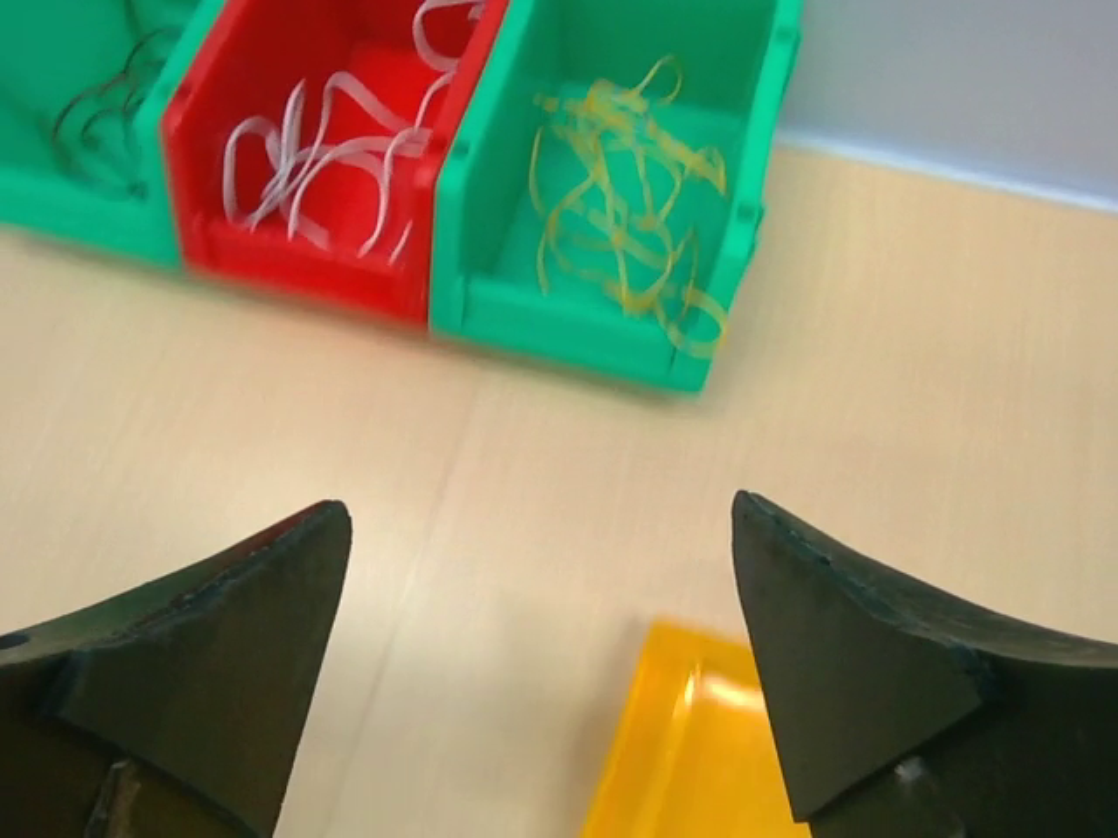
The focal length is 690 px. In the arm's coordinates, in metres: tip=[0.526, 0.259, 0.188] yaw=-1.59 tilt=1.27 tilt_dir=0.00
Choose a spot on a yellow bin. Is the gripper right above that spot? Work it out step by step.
Yellow bin: pixel (692, 769)
Going straight down, the gripper lands at: (566, 608)
Error right in the picture ≈ 0.049 m
Error up in the picture ≈ -0.062 m
Picture right, in the arm's axes = (cos(yaw), sin(yaw)) = (cos(-1.59), sin(-1.59)) = (-0.019, -1.000)
Picture up, in the arm's axes = (-sin(yaw), cos(yaw)) = (1.000, -0.019)
Move = error right * picture right + error up * picture up = 0.049 * (-0.019, -1.000) + (-0.062) * (1.000, -0.019) = (-0.063, -0.048) m
Target = tip + move = (0.526, 0.259) + (-0.063, -0.048) = (0.463, 0.211) m
Length of the move = sqrt((-0.063)^2 + (-0.048)^2) = 0.079 m
Lined up (within 0.02 m)? 0.079 >= 0.02, so no
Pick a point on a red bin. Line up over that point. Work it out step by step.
Red bin: pixel (266, 44)
Going straight down, the gripper lands at: (566, 608)
Error right in the picture ≈ -0.133 m
Error up in the picture ≈ 0.241 m
Picture right, in the arm's axes = (cos(yaw), sin(yaw)) = (cos(-1.59), sin(-1.59)) = (-0.019, -1.000)
Picture up, in the arm's axes = (-sin(yaw), cos(yaw)) = (1.000, -0.019)
Move = error right * picture right + error up * picture up = -0.133 * (-0.019, -1.000) + 0.241 * (1.000, -0.019) = (0.244, 0.128) m
Target = tip + move = (0.526, 0.259) + (0.244, 0.128) = (0.770, 0.387) m
Length of the move = sqrt(0.244^2 + 0.128^2) = 0.276 m
Lined up to begin with (within 0.02 m)? 0.276 >= 0.02, so no
